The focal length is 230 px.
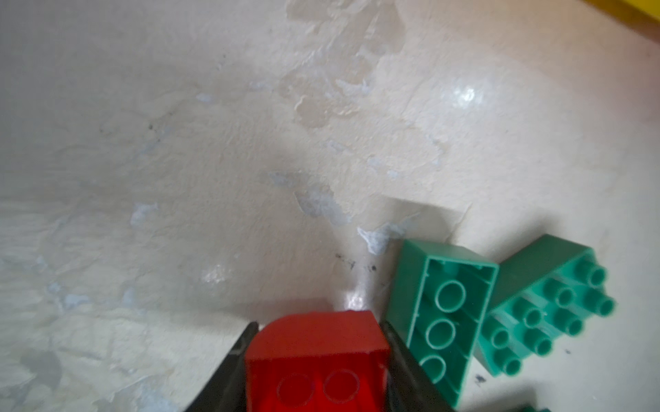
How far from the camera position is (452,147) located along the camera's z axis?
4.20 inches

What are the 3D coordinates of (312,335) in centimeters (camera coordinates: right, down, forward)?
(-0.2, 4.4, 8.0)

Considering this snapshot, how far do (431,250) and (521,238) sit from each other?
6.4cm

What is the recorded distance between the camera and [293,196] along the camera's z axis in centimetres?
10.2

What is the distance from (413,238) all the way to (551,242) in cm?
6.9

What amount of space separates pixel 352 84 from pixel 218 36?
0.06m

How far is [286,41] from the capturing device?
0.303ft

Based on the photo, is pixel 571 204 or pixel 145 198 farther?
pixel 571 204

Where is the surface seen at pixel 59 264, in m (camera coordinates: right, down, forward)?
(-0.108, 0.026, 0.096)

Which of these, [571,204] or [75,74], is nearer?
[75,74]

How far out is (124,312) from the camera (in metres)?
0.10

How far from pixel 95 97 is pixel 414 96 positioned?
12.9cm

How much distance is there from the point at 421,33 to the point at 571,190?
107 millimetres

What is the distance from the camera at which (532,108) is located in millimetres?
108

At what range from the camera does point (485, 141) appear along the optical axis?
0.355 ft

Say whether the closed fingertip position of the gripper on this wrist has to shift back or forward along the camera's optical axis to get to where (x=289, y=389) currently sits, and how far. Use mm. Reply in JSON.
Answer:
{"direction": "back", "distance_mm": 23}

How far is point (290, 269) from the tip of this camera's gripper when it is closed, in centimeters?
2.7

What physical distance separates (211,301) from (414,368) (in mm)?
86

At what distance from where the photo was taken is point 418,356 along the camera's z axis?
99mm

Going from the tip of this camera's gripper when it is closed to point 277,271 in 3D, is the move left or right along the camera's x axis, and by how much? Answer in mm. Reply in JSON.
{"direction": "left", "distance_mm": 18}

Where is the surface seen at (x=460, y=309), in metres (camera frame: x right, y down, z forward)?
(0.063, 0.046, 0.101)

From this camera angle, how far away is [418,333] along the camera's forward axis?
0.10m

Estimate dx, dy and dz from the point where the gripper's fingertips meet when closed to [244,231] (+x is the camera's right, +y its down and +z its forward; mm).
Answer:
(-31, -37, 8)

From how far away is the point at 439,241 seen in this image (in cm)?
11.4
